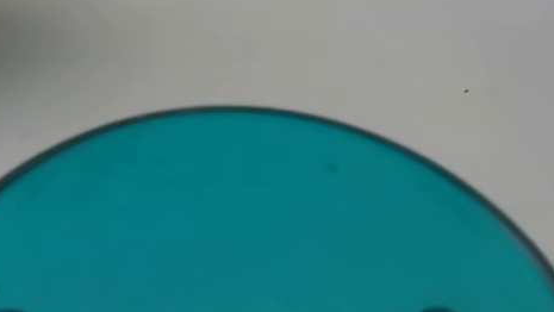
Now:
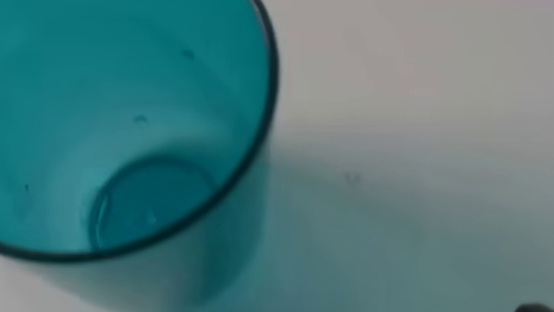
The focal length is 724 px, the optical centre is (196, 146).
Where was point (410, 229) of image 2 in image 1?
out of view
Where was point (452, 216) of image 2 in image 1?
out of view
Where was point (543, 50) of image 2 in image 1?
out of view
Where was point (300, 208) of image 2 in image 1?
out of view
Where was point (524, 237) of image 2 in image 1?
out of view
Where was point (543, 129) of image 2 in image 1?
out of view
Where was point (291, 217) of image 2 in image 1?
out of view
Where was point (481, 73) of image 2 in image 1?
out of view
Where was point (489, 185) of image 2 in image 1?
out of view
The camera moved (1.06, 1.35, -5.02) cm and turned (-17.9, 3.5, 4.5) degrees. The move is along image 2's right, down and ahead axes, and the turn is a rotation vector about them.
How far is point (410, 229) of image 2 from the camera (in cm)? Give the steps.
Match in image 1: out of view, so can't triangulate
Depth ≈ 21.8 cm
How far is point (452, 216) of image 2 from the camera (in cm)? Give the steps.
Match in image 1: out of view, so can't triangulate
Depth ≈ 21.8 cm
